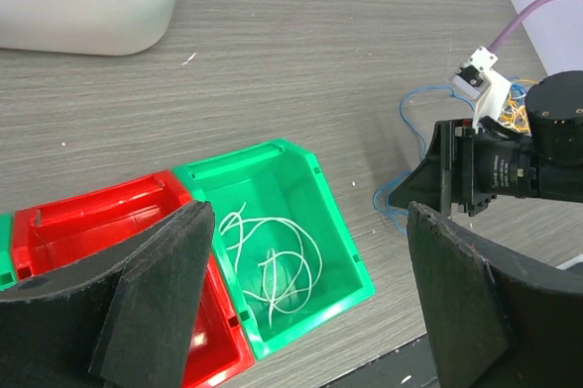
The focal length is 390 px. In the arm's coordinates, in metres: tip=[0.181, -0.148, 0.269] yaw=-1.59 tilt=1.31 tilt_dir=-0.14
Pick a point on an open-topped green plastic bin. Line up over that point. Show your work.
Open-topped green plastic bin: at (272, 178)
Going straight down, the gripper lands at: (219, 274)
Gap right in the picture ≈ 0.061 m
Gap up in the picture ≈ 0.115 m
Picture right, in the arm's axes = (cos(yaw), sin(yaw)) = (cos(-1.59), sin(-1.59)) = (-0.019, -1.000)
Picture up, in the arm's axes = (-sin(yaw), cos(yaw)) = (1.000, -0.019)
Move = gap right × picture right + gap up × picture up = 0.061 × (-0.019, -1.000) + 0.115 × (1.000, -0.019) = (0.114, -0.063) m
Target = tip + move = (0.181, -0.148) + (0.114, -0.063) = (0.295, -0.211) m
Length of the move = √(0.114² + (-0.063)²) = 0.130 m
Lined up before moving (within 0.02 m)? 0.130 ≥ 0.02, so no
